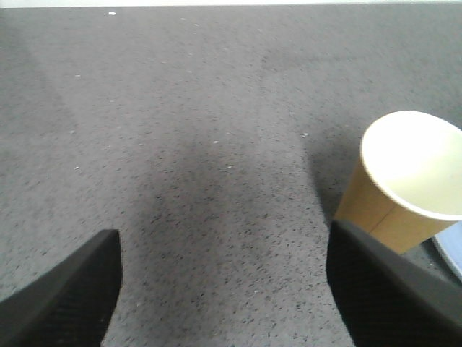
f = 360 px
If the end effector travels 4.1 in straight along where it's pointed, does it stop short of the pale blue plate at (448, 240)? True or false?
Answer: True
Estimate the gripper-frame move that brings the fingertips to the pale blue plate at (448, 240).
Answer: The fingertips will meet the pale blue plate at (448, 240) after a gripper-frame move of 21.0 cm right, 12.0 cm down and 17.4 cm forward.
